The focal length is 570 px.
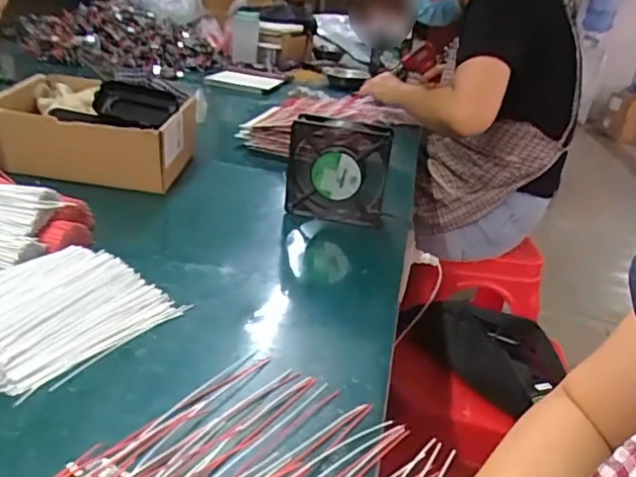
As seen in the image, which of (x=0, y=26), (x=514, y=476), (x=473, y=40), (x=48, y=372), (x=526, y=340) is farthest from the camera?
(x=0, y=26)

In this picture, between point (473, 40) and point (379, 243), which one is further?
point (473, 40)

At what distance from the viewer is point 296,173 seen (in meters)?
0.693

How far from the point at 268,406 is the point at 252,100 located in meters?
1.043

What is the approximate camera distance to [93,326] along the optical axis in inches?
17.93

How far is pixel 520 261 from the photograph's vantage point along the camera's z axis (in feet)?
4.292

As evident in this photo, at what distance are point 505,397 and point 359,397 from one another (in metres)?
0.412

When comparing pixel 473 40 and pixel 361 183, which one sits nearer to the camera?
pixel 361 183

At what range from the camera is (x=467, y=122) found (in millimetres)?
1105

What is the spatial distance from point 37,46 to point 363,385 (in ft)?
3.961

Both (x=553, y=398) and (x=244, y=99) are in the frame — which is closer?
(x=553, y=398)

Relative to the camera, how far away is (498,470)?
1.035ft

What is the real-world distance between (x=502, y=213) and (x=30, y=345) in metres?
0.988

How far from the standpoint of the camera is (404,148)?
1111 millimetres

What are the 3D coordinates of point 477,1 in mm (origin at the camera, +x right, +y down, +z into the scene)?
(313, -464, 1112)

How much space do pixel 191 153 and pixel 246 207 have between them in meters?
0.186

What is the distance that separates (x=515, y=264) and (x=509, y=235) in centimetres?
8.6

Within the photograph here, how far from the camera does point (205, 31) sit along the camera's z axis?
1728 millimetres

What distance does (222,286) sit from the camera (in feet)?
1.829

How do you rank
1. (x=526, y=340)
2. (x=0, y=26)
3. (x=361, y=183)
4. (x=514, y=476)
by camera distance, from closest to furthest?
1. (x=514, y=476)
2. (x=361, y=183)
3. (x=526, y=340)
4. (x=0, y=26)

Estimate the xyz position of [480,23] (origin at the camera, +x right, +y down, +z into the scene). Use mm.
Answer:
(337, -446, 1176)

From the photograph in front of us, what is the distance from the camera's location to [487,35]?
1.211m

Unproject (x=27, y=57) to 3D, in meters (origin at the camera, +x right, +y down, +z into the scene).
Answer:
(-0.653, -0.406, 1.324)
